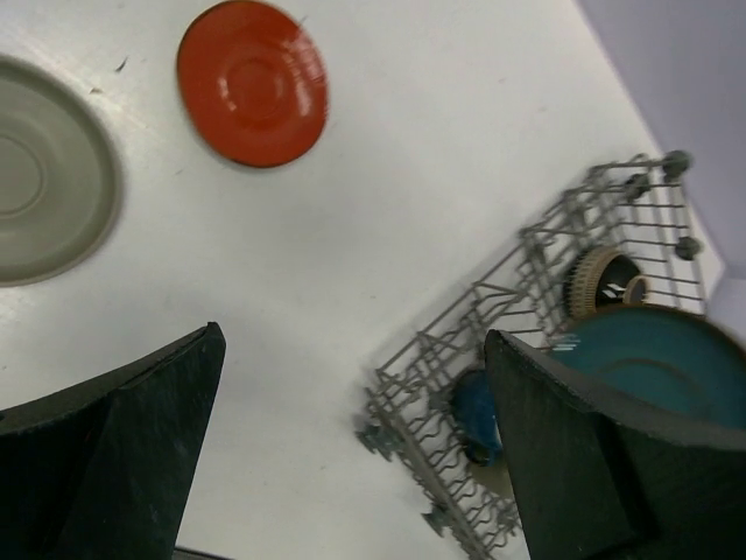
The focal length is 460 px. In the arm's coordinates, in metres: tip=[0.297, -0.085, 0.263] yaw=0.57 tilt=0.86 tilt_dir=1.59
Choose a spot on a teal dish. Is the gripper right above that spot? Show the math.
Teal dish: pixel (669, 358)
Where the gripper would land: (199, 254)
Error right in the picture ~ 0.250 m
Error up in the picture ~ -0.056 m
Picture right, in the arm's axes = (cos(yaw), sin(yaw)) = (cos(0.57), sin(0.57)) = (0.842, 0.540)
Picture up, in the arm's axes = (-sin(yaw), cos(yaw)) = (-0.540, 0.842)
Move = error right * picture right + error up * picture up = 0.250 * (0.842, 0.540) + (-0.056) * (-0.540, 0.842) = (0.241, 0.088) m
Goal = tip + move = (0.297, -0.085) + (0.241, 0.088) = (0.538, 0.003) m
Distance to move = sqrt(0.241**2 + 0.088**2) = 0.257 m
Lined up (within 0.02 m)? 0.257 >= 0.02, so no
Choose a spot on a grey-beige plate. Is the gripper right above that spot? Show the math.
Grey-beige plate: pixel (61, 181)
Where the gripper would land: (199, 254)
Error right in the picture ~ -0.088 m
Error up in the picture ~ 0.055 m
Picture right, in the arm's axes = (cos(yaw), sin(yaw)) = (cos(0.57), sin(0.57)) = (0.842, 0.540)
Picture up, in the arm's axes = (-sin(yaw), cos(yaw)) = (-0.540, 0.842)
Move = error right * picture right + error up * picture up = -0.088 * (0.842, 0.540) + 0.055 * (-0.540, 0.842) = (-0.104, -0.001) m
Goal = tip + move = (0.297, -0.085) + (-0.104, -0.001) = (0.193, -0.086) m
Distance to move = sqrt((-0.104)**2 + (-0.001)**2) = 0.104 m
Lined up (within 0.02 m)? 0.104 >= 0.02, so no
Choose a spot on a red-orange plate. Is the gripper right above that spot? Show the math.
Red-orange plate: pixel (250, 69)
Where the gripper would land: (199, 254)
Error right in the picture ~ 0.042 m
Error up in the picture ~ 0.143 m
Picture right, in the arm's axes = (cos(yaw), sin(yaw)) = (cos(0.57), sin(0.57)) = (0.842, 0.540)
Picture up, in the arm's axes = (-sin(yaw), cos(yaw)) = (-0.540, 0.842)
Move = error right * picture right + error up * picture up = 0.042 * (0.842, 0.540) + 0.143 * (-0.540, 0.842) = (-0.042, 0.143) m
Goal = tip + move = (0.297, -0.085) + (-0.042, 0.143) = (0.255, 0.058) m
Distance to move = sqrt((-0.042)**2 + 0.143**2) = 0.149 m
Lined up (within 0.02 m)? 0.149 >= 0.02, so no
